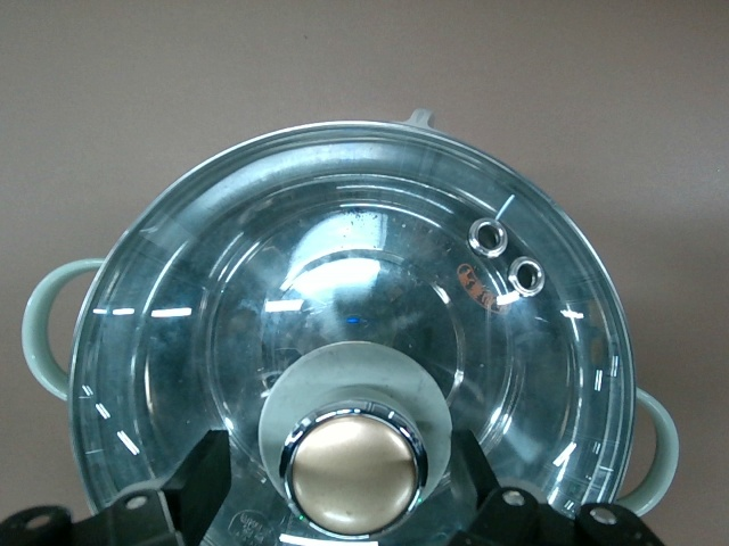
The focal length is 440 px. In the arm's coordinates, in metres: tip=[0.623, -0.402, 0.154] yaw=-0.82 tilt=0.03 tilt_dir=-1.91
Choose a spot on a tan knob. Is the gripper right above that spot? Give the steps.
Tan knob: at (350, 473)
Where the gripper would land: (340, 444)
Gap right in the picture ≈ 0.005 m
Gap up in the picture ≈ 0.009 m (measured parallel to the ground, though from here the point appears below the landing spot)
Picture right, in the arm's axes = (cos(yaw), sin(yaw)) = (cos(-0.82), sin(-0.82)) = (0.682, -0.731)
Picture up, in the arm's axes = (-sin(yaw), cos(yaw)) = (0.731, 0.682)
Move = gap right * picture right + gap up * picture up = 0.005 * (0.682, -0.731) + 0.009 * (0.731, 0.682) = (0.010, 0.002) m
Goal = tip + move = (0.623, -0.402) + (0.010, 0.002) = (0.633, -0.400) m
Distance to move = sqrt(0.010^2 + 0.002^2) = 0.010 m
Lined up (within 0.02 m)? 0.010 < 0.02, so yes
